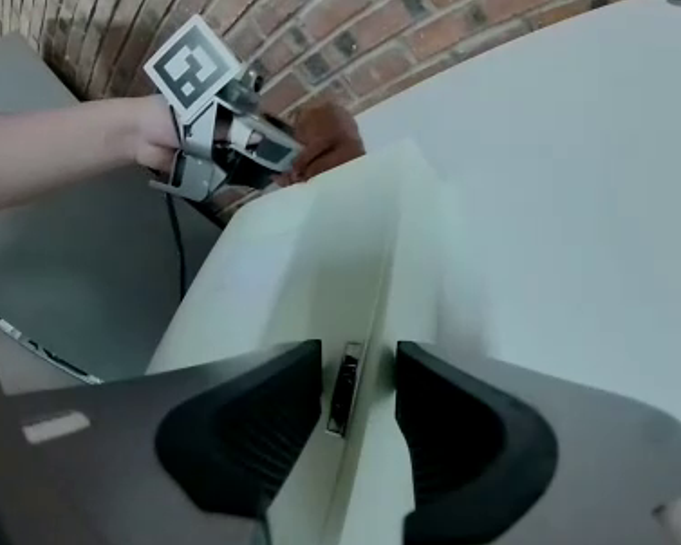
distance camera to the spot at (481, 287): 6.1 in
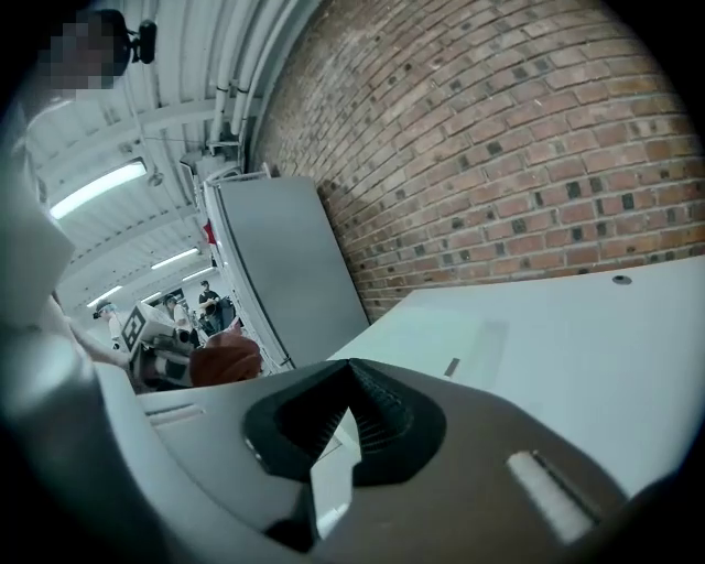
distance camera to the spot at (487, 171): 14.1 in
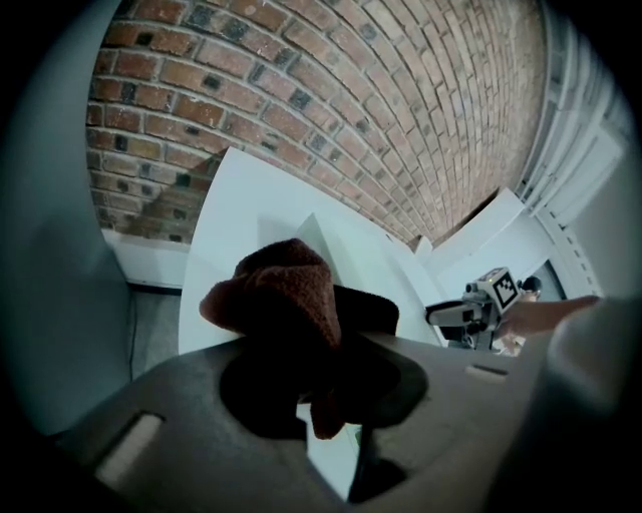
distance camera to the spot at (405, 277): 11.5 in
